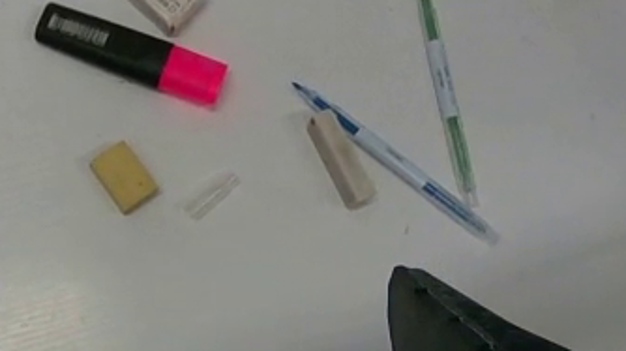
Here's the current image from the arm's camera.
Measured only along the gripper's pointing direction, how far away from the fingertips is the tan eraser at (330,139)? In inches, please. 7.7 in
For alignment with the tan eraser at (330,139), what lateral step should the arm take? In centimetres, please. right by 6.7 cm
